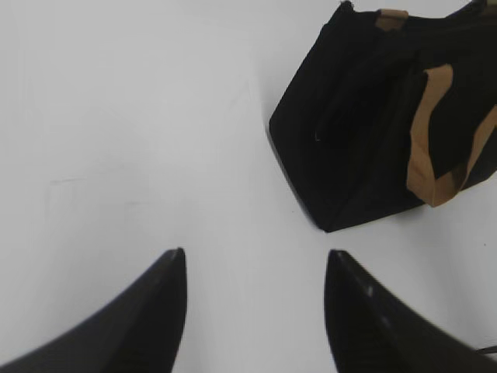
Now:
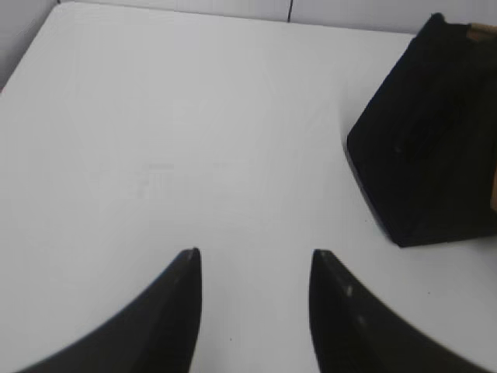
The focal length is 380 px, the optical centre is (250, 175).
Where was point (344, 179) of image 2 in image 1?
[269, 167]
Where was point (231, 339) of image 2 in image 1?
out of view
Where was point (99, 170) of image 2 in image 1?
out of view
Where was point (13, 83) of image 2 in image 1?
out of view
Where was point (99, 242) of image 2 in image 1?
out of view
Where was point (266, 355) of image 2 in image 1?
out of view
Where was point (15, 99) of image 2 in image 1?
out of view
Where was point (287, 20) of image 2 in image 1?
out of view
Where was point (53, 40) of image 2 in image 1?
out of view
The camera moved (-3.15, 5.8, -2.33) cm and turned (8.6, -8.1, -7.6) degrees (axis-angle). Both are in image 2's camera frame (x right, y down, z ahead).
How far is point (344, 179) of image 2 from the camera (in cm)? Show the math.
In image 1: (269, 167)
Lens distortion: small
Corrected for the turn = (269, 167) rotated by (-8.6, 8.1, 7.6) degrees = (321, 231)
Disparity in y = 231 - 179 = 52 px
Pixels from centre = 231 - 175 = 56 px
Depth = (focal length · move down - pixels from centre · move ahead) / disparity = (380 · 5.8 - 56 · (-2.33)) / 52 = (2204 - (-130.48)) / 52 = 2334.48 / 52 = 44.9 cm
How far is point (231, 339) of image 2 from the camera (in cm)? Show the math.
In image 1: out of view, so can't triangulate
Depth by eye ≈ 32.1 cm
